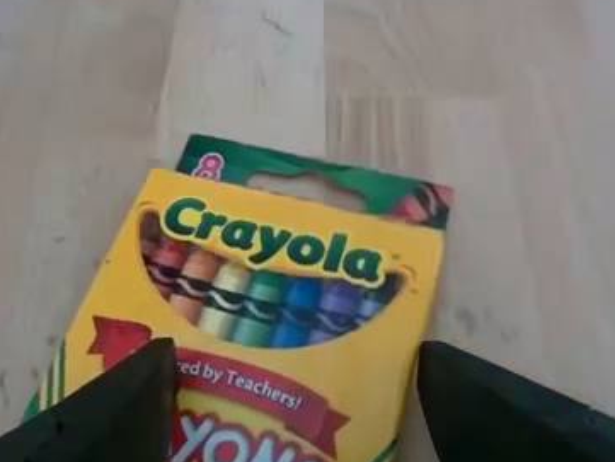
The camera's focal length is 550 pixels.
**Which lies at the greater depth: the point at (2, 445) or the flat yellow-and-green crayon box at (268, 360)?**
flat yellow-and-green crayon box at (268, 360)

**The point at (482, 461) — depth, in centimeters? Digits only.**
8.4

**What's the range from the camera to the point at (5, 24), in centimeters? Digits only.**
16.5

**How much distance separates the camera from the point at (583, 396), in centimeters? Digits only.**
11.2

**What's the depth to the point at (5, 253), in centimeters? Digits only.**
12.6

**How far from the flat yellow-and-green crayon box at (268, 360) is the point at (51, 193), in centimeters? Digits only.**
7.4

